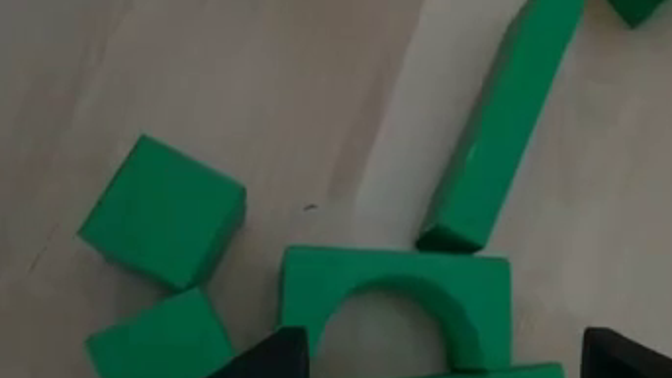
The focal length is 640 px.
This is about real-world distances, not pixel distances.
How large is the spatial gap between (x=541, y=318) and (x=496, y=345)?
0.034 metres

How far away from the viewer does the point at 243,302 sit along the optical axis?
0.595 ft

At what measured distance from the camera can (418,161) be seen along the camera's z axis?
7.91 inches

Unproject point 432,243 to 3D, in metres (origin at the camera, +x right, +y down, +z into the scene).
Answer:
(0.029, 0.017, 0.188)

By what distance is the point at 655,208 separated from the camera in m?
0.207

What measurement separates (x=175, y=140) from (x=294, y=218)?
0.138ft

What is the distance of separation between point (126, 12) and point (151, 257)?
0.088 m

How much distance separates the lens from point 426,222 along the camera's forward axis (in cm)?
19.1

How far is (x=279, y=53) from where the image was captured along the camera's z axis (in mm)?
206

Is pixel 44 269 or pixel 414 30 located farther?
pixel 414 30

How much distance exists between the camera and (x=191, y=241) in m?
0.155

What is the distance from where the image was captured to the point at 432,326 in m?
0.185

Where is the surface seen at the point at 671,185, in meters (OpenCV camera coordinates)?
(0.116, -0.002, 0.210)

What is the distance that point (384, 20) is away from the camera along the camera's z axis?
214 mm

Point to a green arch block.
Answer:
[392, 294]

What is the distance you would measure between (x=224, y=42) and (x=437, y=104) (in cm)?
7.0
